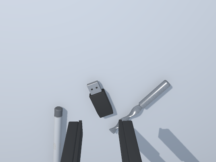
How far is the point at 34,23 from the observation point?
0.19 m

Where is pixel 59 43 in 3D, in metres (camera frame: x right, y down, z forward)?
(-0.047, -0.036, 0.196)

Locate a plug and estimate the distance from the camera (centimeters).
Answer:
[99, 99], 21.6 centimeters

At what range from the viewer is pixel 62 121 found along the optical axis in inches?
9.27

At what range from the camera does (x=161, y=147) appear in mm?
261

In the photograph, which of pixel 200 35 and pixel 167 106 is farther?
pixel 167 106

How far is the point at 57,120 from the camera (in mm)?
224

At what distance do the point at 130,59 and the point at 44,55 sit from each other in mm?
86

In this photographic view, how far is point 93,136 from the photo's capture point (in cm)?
24.7

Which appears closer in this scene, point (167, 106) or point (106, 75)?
point (106, 75)

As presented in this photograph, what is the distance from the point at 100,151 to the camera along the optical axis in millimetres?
259

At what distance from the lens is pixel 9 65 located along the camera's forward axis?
203 millimetres

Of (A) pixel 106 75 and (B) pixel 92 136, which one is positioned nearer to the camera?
(A) pixel 106 75

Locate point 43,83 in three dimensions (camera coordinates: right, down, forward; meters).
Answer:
(-0.068, 0.003, 0.213)

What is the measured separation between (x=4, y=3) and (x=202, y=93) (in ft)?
0.71

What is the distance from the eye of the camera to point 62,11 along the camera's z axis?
184 millimetres

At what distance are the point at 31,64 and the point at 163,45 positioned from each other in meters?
0.13

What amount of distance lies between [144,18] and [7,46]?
5.21 inches
